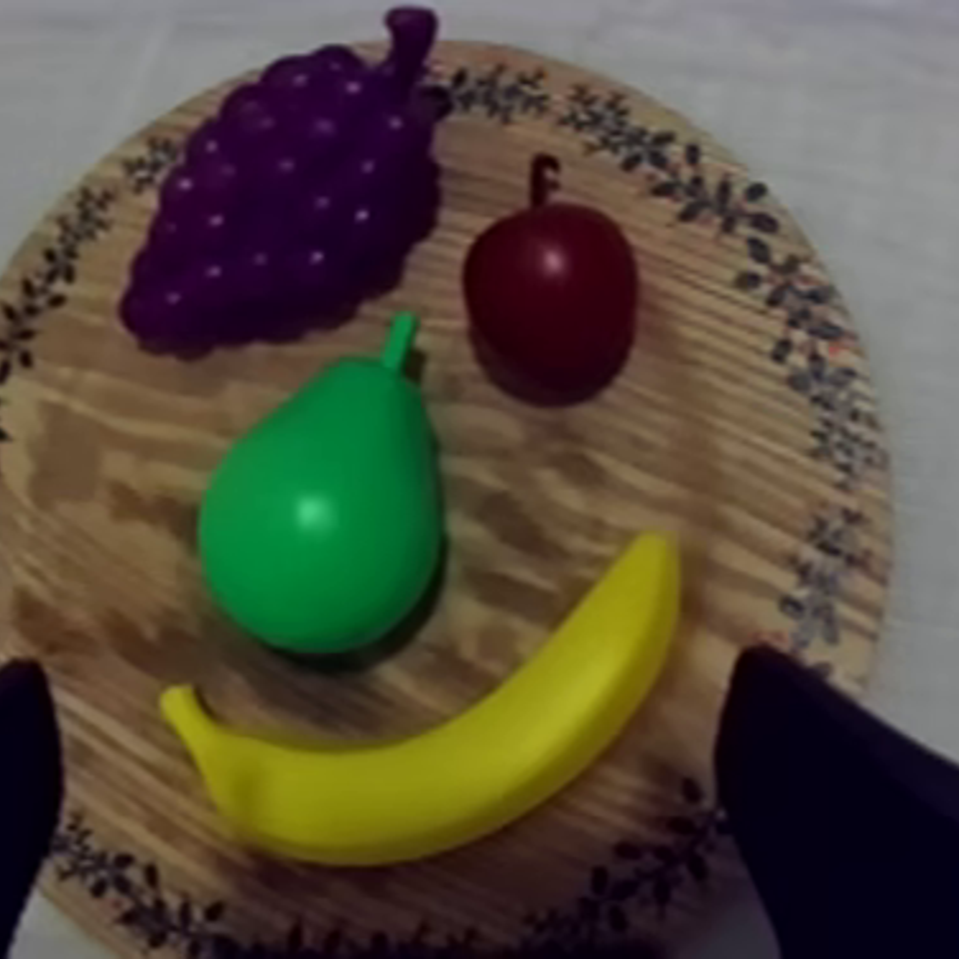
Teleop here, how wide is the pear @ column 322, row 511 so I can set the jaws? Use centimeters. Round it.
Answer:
Looks like 6 cm.
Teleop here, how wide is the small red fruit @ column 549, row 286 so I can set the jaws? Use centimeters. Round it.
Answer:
Looks like 5 cm.
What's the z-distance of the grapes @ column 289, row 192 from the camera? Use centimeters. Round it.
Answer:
Close to 28 cm.
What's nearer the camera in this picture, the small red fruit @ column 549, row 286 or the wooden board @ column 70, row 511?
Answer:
The small red fruit, I think.
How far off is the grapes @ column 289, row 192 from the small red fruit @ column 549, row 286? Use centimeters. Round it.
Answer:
Close to 8 cm.
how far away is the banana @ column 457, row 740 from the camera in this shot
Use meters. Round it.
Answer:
0.25 m.
